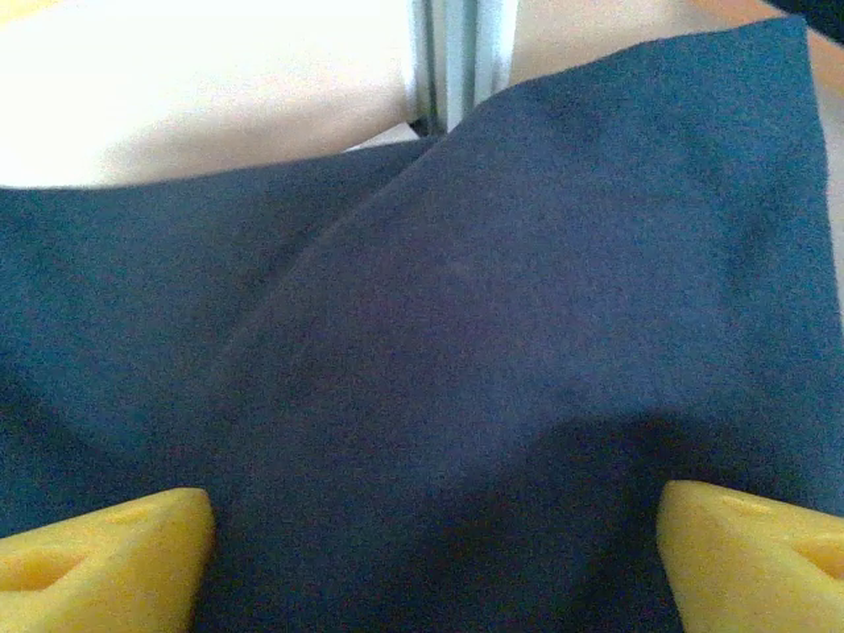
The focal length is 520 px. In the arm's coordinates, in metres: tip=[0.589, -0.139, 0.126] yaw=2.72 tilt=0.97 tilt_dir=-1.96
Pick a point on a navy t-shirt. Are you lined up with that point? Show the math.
Navy t-shirt: pixel (462, 331)
Where the gripper would land if lowered vertically: (433, 514)
Gap right in the picture ≈ 0.007 m
Gap up in the picture ≈ 0.034 m
Picture right, in the arm's axes = (cos(yaw), sin(yaw)) = (cos(2.72), sin(2.72)) = (-0.912, 0.409)
Picture up, in the arm's axes = (-sin(yaw), cos(yaw)) = (-0.409, -0.912)
Move = gap right × picture right + gap up × picture up = 0.007 × (-0.912, 0.409) + 0.034 × (-0.409, -0.912) = (-0.020, -0.028) m
New position = tip + move = (0.589, -0.139) + (-0.020, -0.028) = (0.569, -0.167) m
Length of the move = √((-0.020)² + (-0.028)²) = 0.034 m
Lined up (within 0.02 m)? 0.034 ≥ 0.02, so no
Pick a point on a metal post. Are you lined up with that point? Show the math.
Metal post: pixel (449, 60)
Where the gripper would land if lowered vertically: (433, 514)
Gap right in the picture ≈ 0.009 m
Gap up in the picture ≈ 0.222 m
Picture right, in the arm's axes = (cos(yaw), sin(yaw)) = (cos(2.72), sin(2.72)) = (-0.912, 0.409)
Picture up, in the arm's axes = (-sin(yaw), cos(yaw)) = (-0.409, -0.912)
Move = gap right × picture right + gap up × picture up = 0.009 × (-0.912, 0.409) + 0.222 × (-0.409, -0.912) = (-0.099, -0.199) m
New position = tip + move = (0.589, -0.139) + (-0.099, -0.199) = (0.490, -0.338) m
Length of the move = √((-0.099)² + (-0.199)²) = 0.222 m
Lined up (within 0.02 m)? 0.222 ≥ 0.02, so no
